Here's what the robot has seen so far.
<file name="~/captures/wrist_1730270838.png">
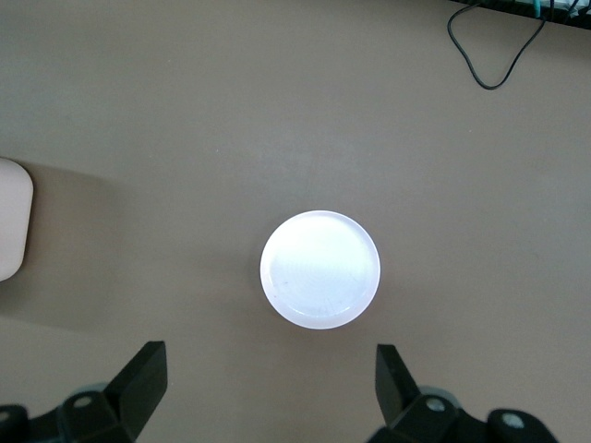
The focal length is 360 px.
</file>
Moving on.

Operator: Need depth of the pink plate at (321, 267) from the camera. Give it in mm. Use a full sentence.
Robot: From the lens, the pink plate at (321, 267) is about 563 millimetres away.
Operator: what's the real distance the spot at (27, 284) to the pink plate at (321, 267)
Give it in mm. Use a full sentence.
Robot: The pink plate at (321, 267) lies at a distance from the spot at (27, 284) of about 483 millimetres.
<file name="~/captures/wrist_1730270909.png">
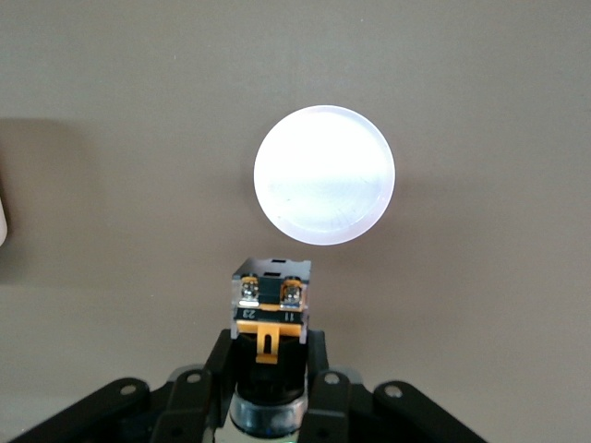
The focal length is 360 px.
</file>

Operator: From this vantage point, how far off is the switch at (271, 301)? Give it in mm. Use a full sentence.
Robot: The range from the camera to the switch at (271, 301) is 134 millimetres.
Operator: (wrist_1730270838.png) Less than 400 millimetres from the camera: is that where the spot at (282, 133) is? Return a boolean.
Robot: false
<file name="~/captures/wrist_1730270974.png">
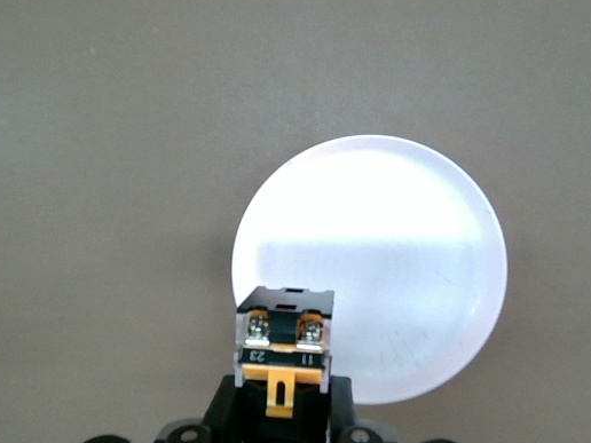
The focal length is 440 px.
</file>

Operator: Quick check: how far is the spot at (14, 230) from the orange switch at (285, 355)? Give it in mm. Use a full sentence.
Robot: The straight-line distance between the spot at (14, 230) and the orange switch at (285, 355) is 293 millimetres.
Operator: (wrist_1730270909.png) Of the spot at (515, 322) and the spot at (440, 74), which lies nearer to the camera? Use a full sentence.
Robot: Of the spot at (515, 322) and the spot at (440, 74), the shallower in depth is the spot at (440, 74).
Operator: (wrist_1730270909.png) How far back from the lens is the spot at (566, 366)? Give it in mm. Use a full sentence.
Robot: From where the picture was taken, the spot at (566, 366) is about 536 millimetres away.
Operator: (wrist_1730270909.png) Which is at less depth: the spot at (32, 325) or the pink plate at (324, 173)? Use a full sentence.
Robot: In the depth comparison of the spot at (32, 325) and the pink plate at (324, 173), the closer one is the pink plate at (324, 173).
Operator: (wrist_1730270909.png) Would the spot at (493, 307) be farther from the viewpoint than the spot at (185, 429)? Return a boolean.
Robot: true
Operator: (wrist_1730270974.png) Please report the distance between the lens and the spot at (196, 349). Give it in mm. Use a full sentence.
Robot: The estimated depth of the spot at (196, 349) from the camera is 331 millimetres.
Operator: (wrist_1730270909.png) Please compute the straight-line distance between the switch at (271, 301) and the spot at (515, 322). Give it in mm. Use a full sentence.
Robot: The distance of the switch at (271, 301) from the spot at (515, 322) is about 524 millimetres.
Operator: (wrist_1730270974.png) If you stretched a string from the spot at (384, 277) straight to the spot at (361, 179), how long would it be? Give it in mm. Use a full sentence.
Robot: The estimated distance from the spot at (361, 179) to the spot at (384, 277) is 70 millimetres.
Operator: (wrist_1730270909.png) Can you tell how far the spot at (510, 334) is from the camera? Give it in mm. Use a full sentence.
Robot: The distance from the camera to the spot at (510, 334) is 529 millimetres.
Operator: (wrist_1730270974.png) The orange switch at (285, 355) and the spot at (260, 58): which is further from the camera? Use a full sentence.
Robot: As for the orange switch at (285, 355) and the spot at (260, 58), the farther away is the spot at (260, 58).
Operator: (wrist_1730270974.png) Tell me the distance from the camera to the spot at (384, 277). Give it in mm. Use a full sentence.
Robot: The camera's distance to the spot at (384, 277) comes out to 306 millimetres.
